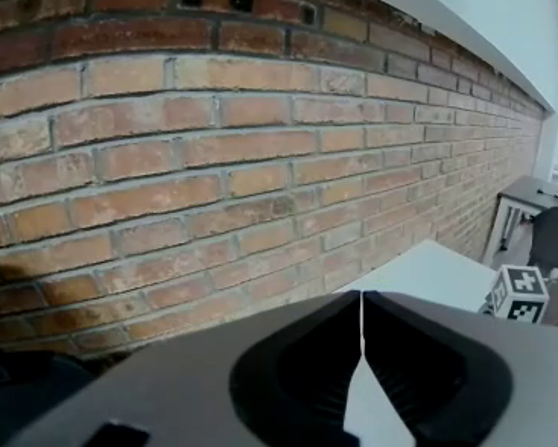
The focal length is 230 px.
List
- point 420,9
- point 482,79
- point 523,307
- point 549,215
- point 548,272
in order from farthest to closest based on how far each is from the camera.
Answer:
point 548,272 > point 549,215 > point 482,79 > point 420,9 > point 523,307

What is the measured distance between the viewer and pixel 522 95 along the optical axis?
768 mm

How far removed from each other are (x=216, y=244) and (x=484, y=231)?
5.160 ft

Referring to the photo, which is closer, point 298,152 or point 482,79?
point 298,152

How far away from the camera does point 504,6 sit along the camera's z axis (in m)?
0.27

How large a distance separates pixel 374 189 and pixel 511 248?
2243 mm

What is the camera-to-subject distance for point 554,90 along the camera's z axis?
2.728ft

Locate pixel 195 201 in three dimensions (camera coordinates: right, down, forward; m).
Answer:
(-0.137, -0.033, 0.384)

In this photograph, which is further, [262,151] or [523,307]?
[262,151]

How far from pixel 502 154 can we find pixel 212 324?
5.129 feet

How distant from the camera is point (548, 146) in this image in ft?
4.21

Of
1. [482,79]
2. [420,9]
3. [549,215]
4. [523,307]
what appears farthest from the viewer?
[549,215]

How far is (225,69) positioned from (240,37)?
0.186ft

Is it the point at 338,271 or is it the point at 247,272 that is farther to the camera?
the point at 338,271

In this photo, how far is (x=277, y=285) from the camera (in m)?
0.52

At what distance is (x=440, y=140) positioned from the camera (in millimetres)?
571

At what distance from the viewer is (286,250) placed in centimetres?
49.3

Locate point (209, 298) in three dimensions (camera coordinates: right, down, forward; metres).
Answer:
(-0.140, 0.147, 0.466)

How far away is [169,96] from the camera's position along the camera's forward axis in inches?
11.97

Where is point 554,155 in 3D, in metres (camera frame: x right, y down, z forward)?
(2.953, -0.630, 1.259)

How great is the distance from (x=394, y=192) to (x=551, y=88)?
1.99 metres

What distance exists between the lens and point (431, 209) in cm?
68.3

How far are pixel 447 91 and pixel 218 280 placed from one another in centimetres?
80.9
